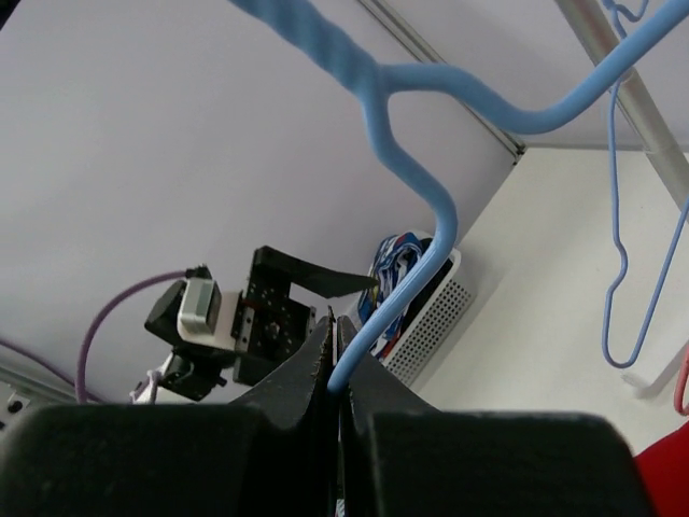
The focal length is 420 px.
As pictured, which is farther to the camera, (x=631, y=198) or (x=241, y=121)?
(x=241, y=121)

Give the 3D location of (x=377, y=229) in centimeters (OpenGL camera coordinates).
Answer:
(7.6, 7.4, -97.8)

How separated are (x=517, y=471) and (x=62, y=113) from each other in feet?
3.038

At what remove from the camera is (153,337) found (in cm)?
89.9

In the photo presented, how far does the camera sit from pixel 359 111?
89.3 cm

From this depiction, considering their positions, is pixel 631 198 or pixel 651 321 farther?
pixel 631 198

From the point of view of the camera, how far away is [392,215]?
3.214ft

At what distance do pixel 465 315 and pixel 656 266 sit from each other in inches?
12.96

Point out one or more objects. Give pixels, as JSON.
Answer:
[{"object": "blue hanger", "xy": [443, 207]}]

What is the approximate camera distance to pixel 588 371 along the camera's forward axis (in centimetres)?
56.9

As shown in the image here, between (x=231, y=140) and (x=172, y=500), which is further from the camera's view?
(x=231, y=140)

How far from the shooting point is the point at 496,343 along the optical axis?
0.722m

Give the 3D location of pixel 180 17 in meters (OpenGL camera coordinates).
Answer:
(-0.299, 0.444, -0.759)

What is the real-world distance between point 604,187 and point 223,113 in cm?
70.9

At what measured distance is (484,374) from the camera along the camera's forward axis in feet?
2.315

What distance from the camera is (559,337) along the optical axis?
632 millimetres

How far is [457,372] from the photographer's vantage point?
2.491 feet

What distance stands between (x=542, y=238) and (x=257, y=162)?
57.1 cm
